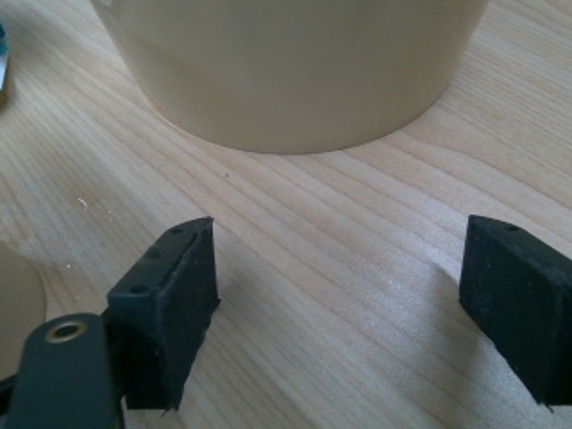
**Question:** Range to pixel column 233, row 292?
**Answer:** The distance between the camera and pixel column 233, row 292 comes out to 10.7 cm.

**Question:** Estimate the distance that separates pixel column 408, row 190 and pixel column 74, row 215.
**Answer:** The straight-line distance between pixel column 408, row 190 and pixel column 74, row 215 is 10.4 cm.

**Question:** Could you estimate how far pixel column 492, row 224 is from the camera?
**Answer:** In this image, the depth of pixel column 492, row 224 is roughly 8.5 cm.

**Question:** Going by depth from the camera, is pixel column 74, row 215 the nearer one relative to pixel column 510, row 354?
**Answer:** no

